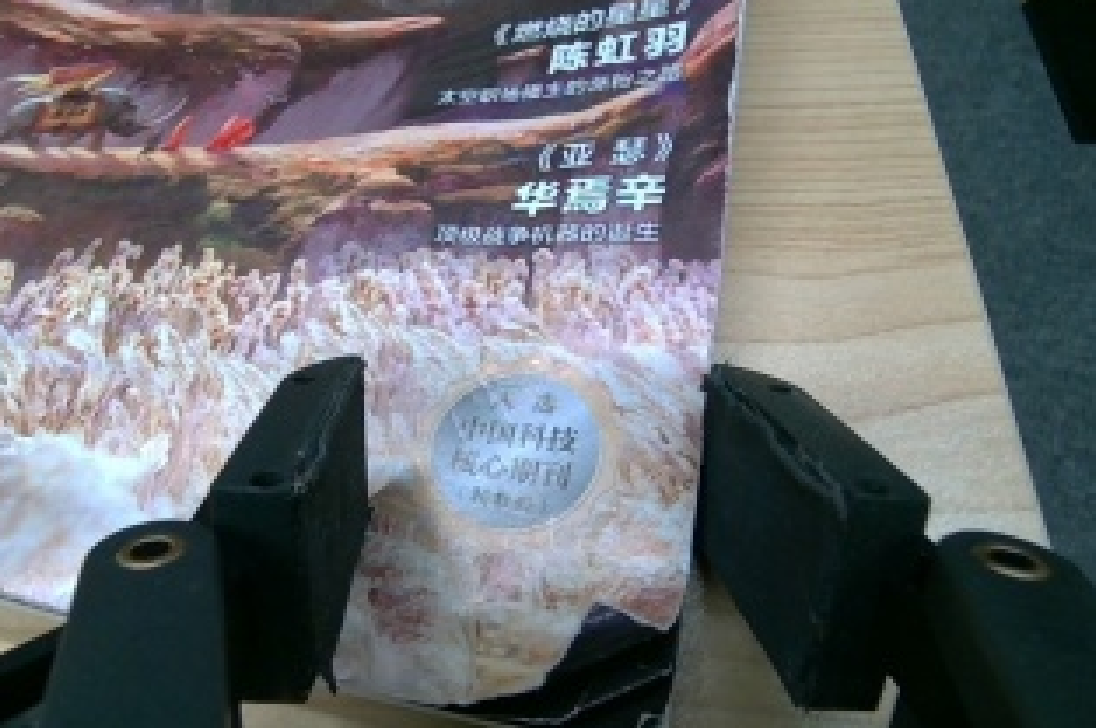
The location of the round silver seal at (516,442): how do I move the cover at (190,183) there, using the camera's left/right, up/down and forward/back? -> 6.0cm to the right, 4.7cm down, 5.0cm back
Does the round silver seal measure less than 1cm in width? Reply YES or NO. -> NO
